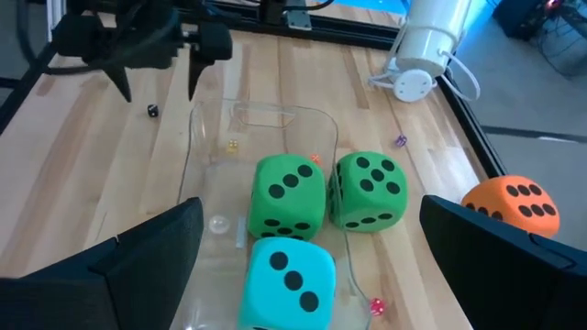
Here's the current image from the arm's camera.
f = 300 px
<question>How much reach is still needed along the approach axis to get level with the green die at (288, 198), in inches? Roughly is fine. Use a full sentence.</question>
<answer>The approach-axis offset between the TCP and the green die at (288, 198) is 7in.</answer>
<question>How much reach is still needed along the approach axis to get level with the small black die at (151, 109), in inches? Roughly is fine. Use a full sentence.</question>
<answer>The approach-axis offset between the TCP and the small black die at (151, 109) is 13in.</answer>
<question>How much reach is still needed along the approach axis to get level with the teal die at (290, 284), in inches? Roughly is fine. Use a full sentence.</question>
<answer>The approach-axis offset between the TCP and the teal die at (290, 284) is 4in.</answer>
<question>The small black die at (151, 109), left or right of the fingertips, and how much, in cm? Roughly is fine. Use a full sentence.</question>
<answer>The left/right displacement of the small black die at (151, 109) relative to the tool tip is 22cm left.</answer>
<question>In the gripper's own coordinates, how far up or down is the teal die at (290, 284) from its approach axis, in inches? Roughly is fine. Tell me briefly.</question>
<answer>It's 5in down in the gripper's frame.</answer>
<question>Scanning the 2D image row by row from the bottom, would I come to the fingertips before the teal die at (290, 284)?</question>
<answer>No.</answer>
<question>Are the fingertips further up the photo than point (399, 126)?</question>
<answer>No.</answer>
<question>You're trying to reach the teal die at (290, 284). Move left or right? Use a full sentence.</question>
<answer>In this image, the teal die at (290, 284) sits on the gripper's left.</answer>
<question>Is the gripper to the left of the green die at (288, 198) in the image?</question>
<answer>No</answer>
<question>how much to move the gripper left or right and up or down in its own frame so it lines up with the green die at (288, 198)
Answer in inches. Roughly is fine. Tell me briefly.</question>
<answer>It's 1in left and 3in down in the gripper's frame.</answer>
